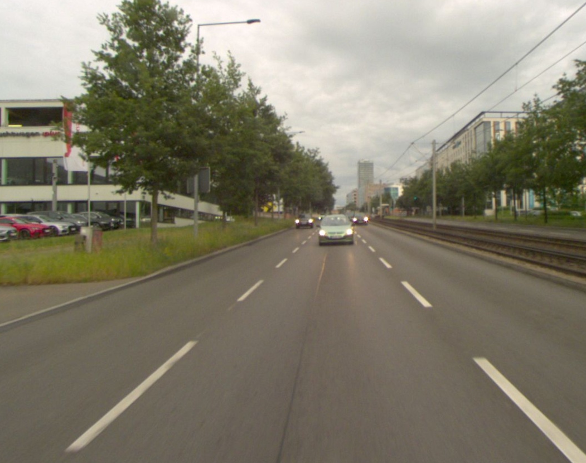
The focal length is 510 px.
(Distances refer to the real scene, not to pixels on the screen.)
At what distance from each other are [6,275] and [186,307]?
513cm

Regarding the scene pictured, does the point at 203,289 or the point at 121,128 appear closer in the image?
the point at 203,289

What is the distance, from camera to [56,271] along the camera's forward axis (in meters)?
12.9

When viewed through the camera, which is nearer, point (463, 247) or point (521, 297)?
point (521, 297)

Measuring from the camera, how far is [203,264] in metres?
18.6

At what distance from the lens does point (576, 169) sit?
138ft

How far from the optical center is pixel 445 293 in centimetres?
1011

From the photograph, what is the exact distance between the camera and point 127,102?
19.7 m

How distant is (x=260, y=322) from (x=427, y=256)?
10694 millimetres

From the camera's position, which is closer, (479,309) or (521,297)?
(479,309)

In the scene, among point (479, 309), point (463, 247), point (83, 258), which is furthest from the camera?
point (463, 247)

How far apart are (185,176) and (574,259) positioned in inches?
572

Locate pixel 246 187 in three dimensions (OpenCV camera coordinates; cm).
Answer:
(-274, -274, 3197)

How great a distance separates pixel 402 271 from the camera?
13690mm

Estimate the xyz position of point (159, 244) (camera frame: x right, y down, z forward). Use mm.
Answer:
(-4779, 467, 19084)

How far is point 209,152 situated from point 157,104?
2986 millimetres

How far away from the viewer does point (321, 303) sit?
939 centimetres

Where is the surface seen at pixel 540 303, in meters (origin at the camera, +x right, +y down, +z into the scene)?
(4.25, 1.23, 8.36)

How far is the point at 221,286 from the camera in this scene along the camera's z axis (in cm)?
1266

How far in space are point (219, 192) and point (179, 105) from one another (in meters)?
14.2

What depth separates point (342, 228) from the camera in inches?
1015

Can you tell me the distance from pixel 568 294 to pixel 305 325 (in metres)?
5.14

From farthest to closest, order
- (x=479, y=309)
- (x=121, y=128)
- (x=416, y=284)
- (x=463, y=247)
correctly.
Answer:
(x=463, y=247) → (x=121, y=128) → (x=416, y=284) → (x=479, y=309)
